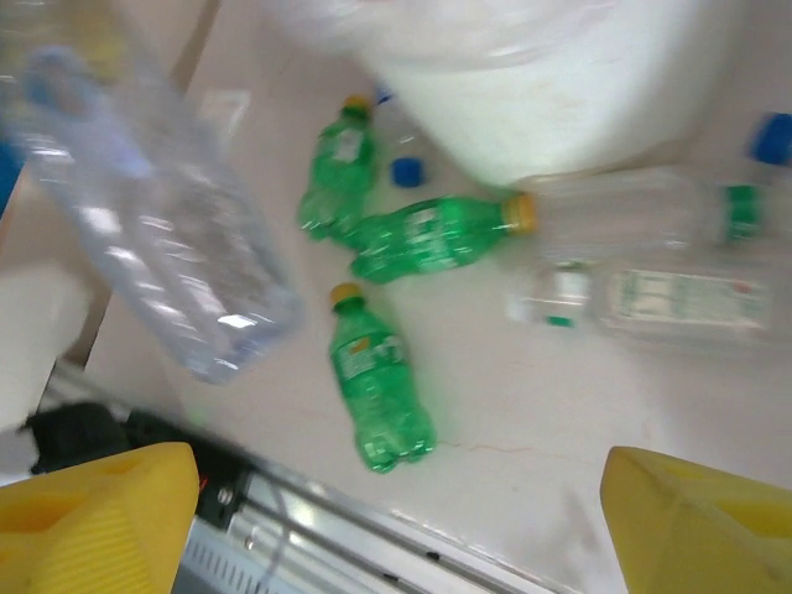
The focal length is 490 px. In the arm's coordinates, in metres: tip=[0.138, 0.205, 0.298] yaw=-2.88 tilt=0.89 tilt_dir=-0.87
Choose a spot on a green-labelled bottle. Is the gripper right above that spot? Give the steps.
Green-labelled bottle: pixel (394, 432)
Spot straight below the gripper: (590, 461)
Error right in the picture ≈ -0.127 m
Error up in the picture ≈ 0.020 m
Picture right, in the arm's axes = (cos(yaw), sin(yaw)) = (cos(-2.88), sin(-2.88)) = (-0.966, -0.259)
Picture up, in the arm's axes = (-sin(yaw), cos(yaw)) = (0.259, -0.966)
Move = error right · picture right + error up · picture up = -0.127 · (-0.966, -0.259) + 0.020 · (0.259, -0.966) = (0.128, 0.014) m
Goal = tip + move = (0.138, 0.205) + (0.128, 0.014) = (0.266, 0.219) m
Length of the move = √(0.128² + 0.014²) = 0.129 m
Lined up (within 0.02 m)? 0.129 ≥ 0.02, so no
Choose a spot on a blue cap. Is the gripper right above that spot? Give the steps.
Blue cap: pixel (771, 149)
Spot straight below the gripper: (590, 461)
Error right in the picture ≈ 0.133 m
Error up in the picture ≈ 0.187 m
Picture right, in the arm's axes = (cos(yaw), sin(yaw)) = (cos(-2.88), sin(-2.88)) = (-0.966, -0.259)
Picture up, in the arm's axes = (-sin(yaw), cos(yaw)) = (0.259, -0.966)
Move = error right · picture right + error up · picture up = 0.133 · (-0.966, -0.259) + 0.187 · (0.259, -0.966) = (-0.080, -0.215) m
Goal = tip + move = (0.138, 0.205) + (-0.080, -0.215) = (0.058, -0.010) m
Length of the move = √((-0.080)² + (-0.215)²) = 0.229 m
Lined up (within 0.02 m)? 0.229 ≥ 0.02, so no
